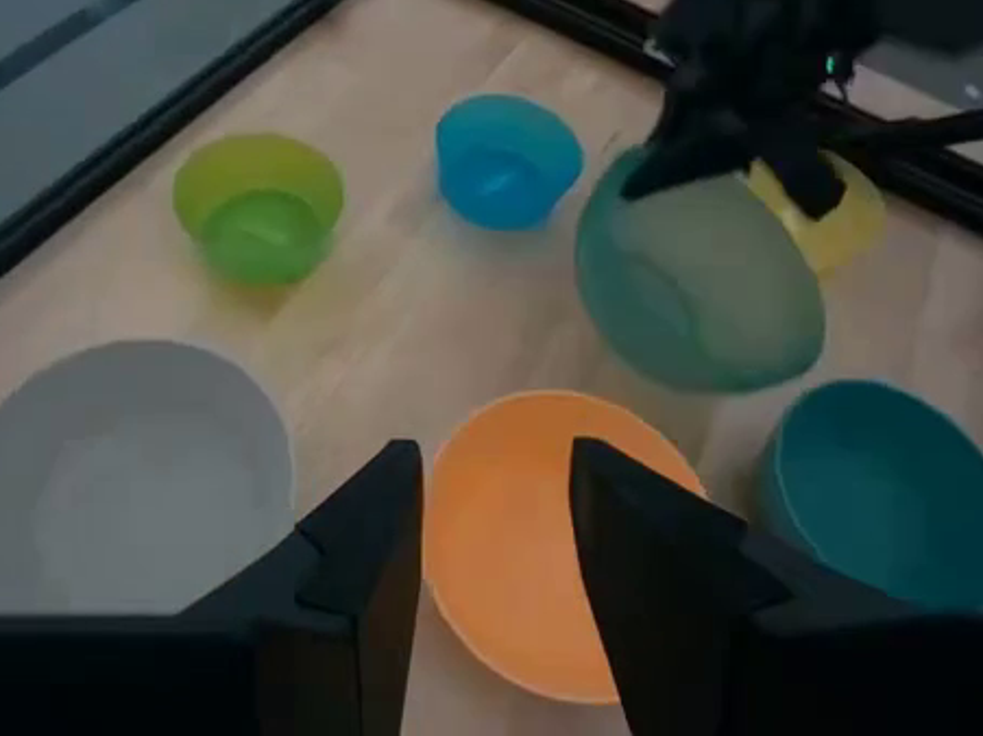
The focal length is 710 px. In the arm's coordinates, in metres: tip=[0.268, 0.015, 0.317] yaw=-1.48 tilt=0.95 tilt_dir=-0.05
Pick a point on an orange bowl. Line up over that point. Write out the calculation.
Orange bowl: at (504, 580)
Spot straight below the gripper: (348, 720)
Offset right in the picture ≈ 0.088 m
Offset up in the picture ≈ 0.076 m
Picture right, in the arm's axes = (cos(yaw), sin(yaw)) = (cos(-1.48), sin(-1.48)) = (0.091, -0.996)
Picture up, in the arm's axes = (-sin(yaw), cos(yaw)) = (0.996, 0.091)
Move = offset right · picture right + offset up · picture up = 0.088 · (0.091, -0.996) + 0.076 · (0.996, 0.091) = (0.084, -0.081) m
New position = tip + move = (0.268, 0.015) + (0.084, -0.081) = (0.352, -0.066) m
Distance to move = √(0.084² + (-0.081)²) = 0.117 m
Already lined up (within 0.02 m)? 0.117 ≥ 0.02, so no
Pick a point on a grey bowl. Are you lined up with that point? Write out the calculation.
Grey bowl: at (120, 493)
Spot straight below the gripper: (348, 720)
Offset right in the picture ≈ -0.145 m
Offset up in the picture ≈ 0.119 m
Picture right, in the arm's axes = (cos(yaw), sin(yaw)) = (cos(-1.48), sin(-1.48)) = (0.091, -0.996)
Picture up, in the arm's axes = (-sin(yaw), cos(yaw)) = (0.996, 0.091)
Move = offset right · picture right + offset up · picture up = -0.145 · (0.091, -0.996) + 0.119 · (0.996, 0.091) = (0.105, 0.155) m
New position = tip + move = (0.268, 0.015) + (0.105, 0.155) = (0.373, 0.170) m
Distance to move = √(0.105² + 0.155²) = 0.187 m
Lined up (within 0.02 m)? 0.187 ≥ 0.02, so no
